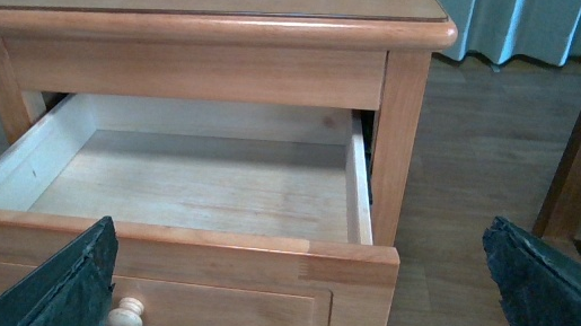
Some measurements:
Give me the side offset to the drawer at <237, 201>, measured from the fingertips. Roughly is fine.
Answer:
It's 30 millimetres to the left.
How much farther forward along the gripper's pointing direction is the drawer at <237, 201> than the fingertips? Roughly is fine.
Answer:
Around 308 millimetres forward.
